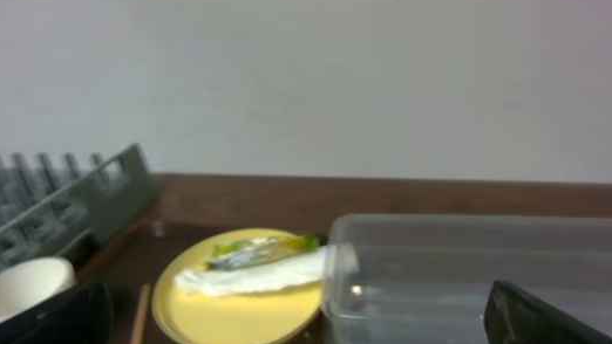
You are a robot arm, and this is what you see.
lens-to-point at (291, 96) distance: 621 mm.
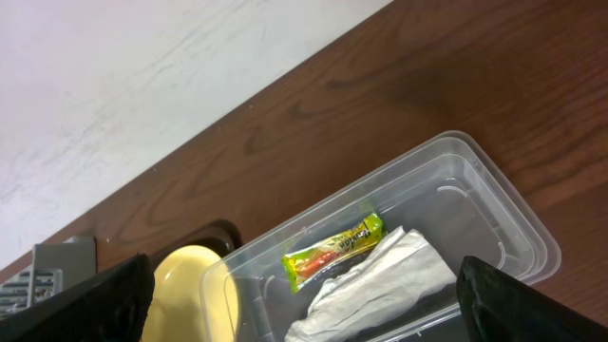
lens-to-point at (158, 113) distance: 505 mm.
